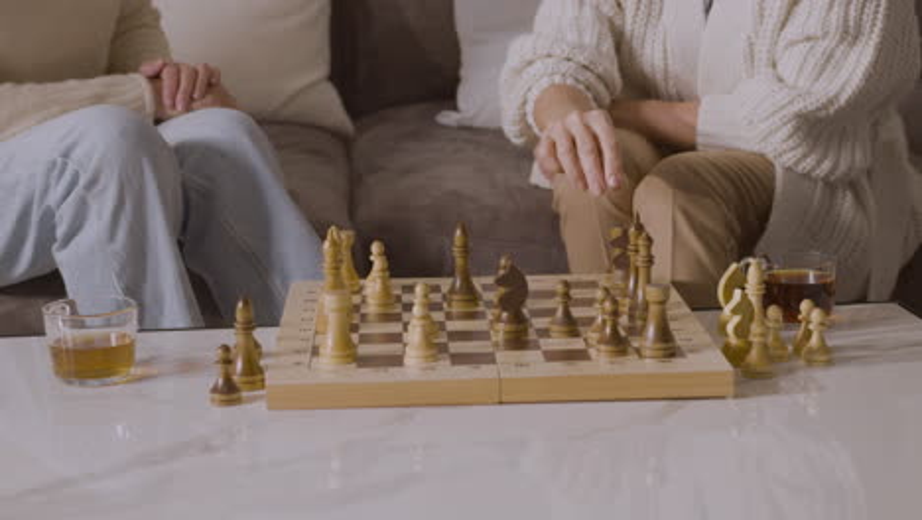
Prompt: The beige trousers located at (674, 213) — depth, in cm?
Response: It's roughly 251cm from the lens.

